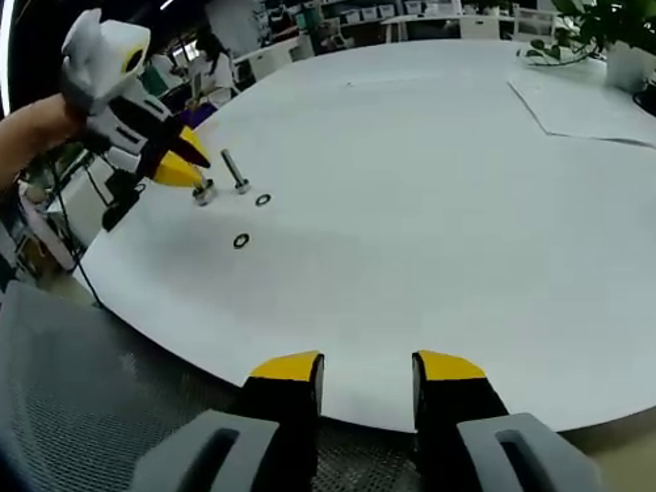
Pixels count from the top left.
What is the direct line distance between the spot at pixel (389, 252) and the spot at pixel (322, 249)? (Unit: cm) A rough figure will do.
around 6 cm
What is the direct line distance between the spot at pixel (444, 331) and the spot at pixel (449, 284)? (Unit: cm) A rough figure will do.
around 4 cm
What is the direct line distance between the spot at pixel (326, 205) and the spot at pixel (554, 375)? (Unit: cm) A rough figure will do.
around 24 cm
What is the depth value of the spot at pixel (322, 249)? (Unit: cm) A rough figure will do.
around 23 cm
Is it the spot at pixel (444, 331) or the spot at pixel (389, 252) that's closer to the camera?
the spot at pixel (444, 331)
